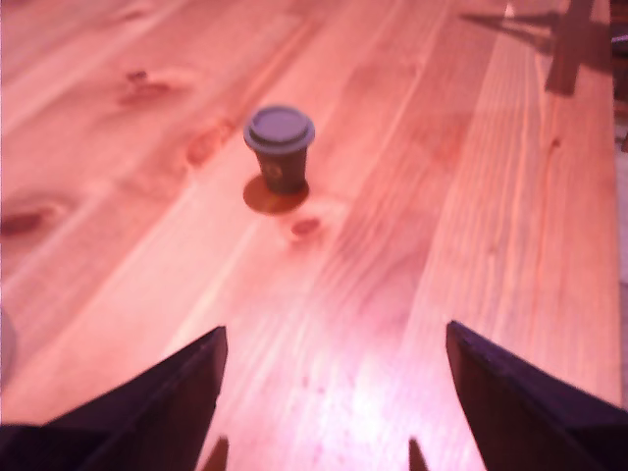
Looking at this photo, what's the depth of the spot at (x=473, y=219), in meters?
Approximately 0.235 meters.
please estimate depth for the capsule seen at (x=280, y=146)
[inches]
Approximately 8.7 inches.
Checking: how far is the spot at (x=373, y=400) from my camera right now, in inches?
Approximately 6.9 inches.
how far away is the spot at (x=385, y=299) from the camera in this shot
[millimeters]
Approximately 204 millimeters.
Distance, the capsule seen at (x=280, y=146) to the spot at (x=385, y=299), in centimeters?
Approximately 9.1 centimeters.
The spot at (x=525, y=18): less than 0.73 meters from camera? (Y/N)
Y.
